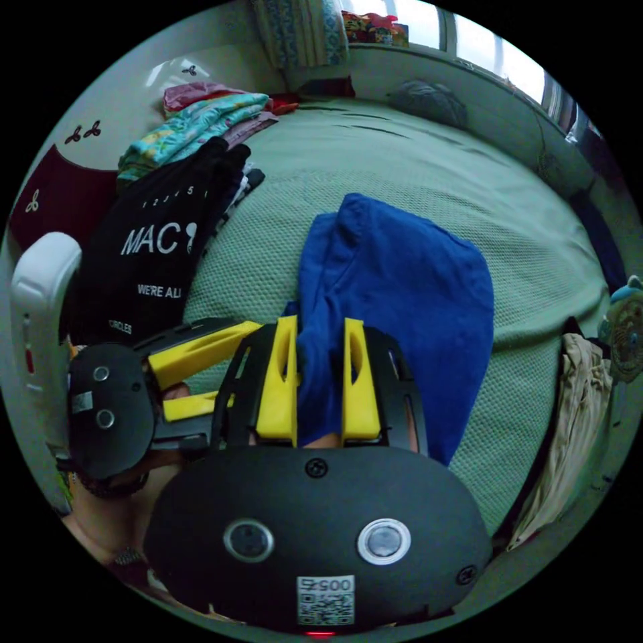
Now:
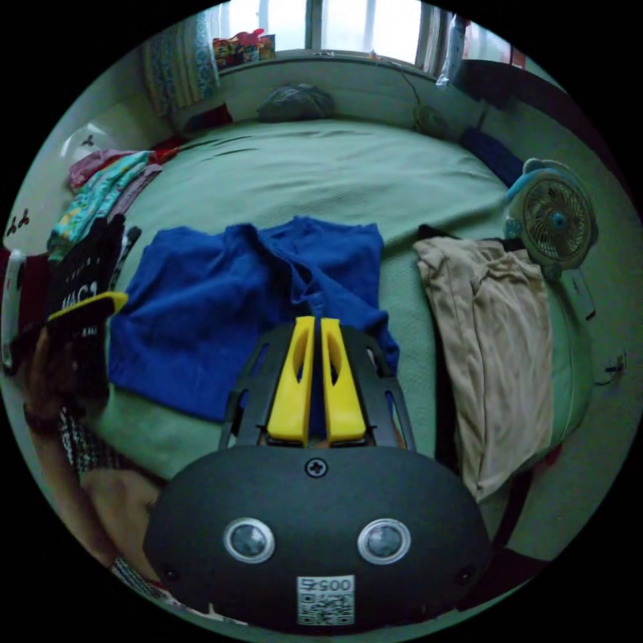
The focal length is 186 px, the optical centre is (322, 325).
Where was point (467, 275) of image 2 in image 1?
[584, 380]
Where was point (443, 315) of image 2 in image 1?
[563, 409]
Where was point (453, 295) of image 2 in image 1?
[574, 395]
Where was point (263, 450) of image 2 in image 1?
on the gripper
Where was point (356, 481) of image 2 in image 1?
on the gripper
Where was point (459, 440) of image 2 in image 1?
[528, 504]
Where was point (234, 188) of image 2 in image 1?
[403, 175]
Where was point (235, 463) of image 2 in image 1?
on the gripper
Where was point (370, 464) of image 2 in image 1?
on the gripper
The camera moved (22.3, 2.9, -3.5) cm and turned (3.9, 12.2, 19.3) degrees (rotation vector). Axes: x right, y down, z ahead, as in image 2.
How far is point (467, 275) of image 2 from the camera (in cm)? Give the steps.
Same point in image 1: (584, 380)
Lens distortion: too large to triangulate
Estimated depth: about 23.0 cm
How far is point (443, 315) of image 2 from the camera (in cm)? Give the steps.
Same point in image 1: (563, 409)
Lens distortion: too large to triangulate
Estimated depth: about 23.0 cm
